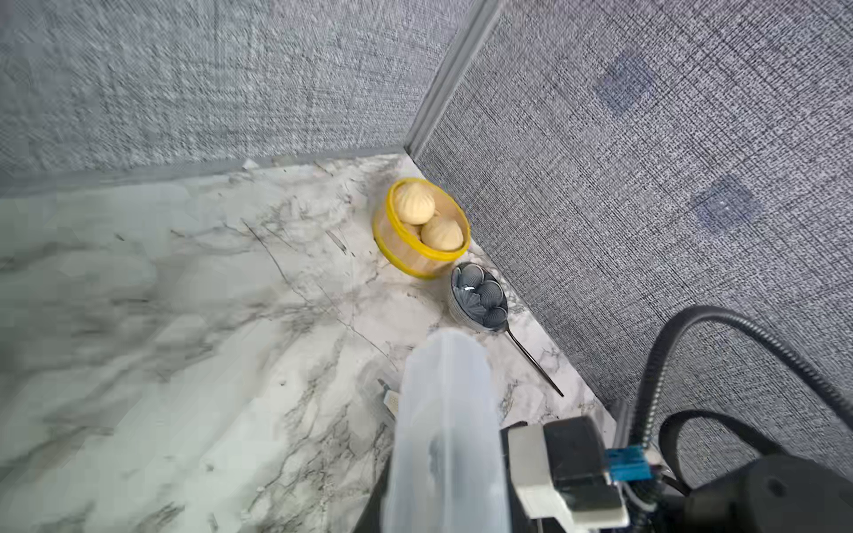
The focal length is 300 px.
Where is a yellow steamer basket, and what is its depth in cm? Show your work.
Location: (422, 261)
Endpoints: (384, 201), (457, 258)
Size in the image = sqrt((457 - 384)^2 + (258 - 201)^2) = 93 px
Real size ≈ 14.4 cm
Distance = focal length * real size / size in the image = 300 * 14.4 / 93 = 46.5 cm
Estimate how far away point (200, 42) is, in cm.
33.6
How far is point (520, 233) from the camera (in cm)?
65.8
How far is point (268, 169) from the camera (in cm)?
43.9
